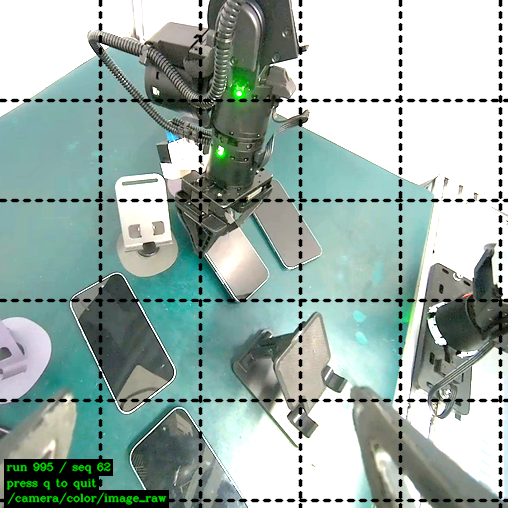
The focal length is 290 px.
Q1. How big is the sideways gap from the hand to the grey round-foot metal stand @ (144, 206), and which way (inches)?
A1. 3.2 inches left.

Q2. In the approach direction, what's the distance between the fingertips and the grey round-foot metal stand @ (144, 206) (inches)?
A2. Roughly 10.2 inches.

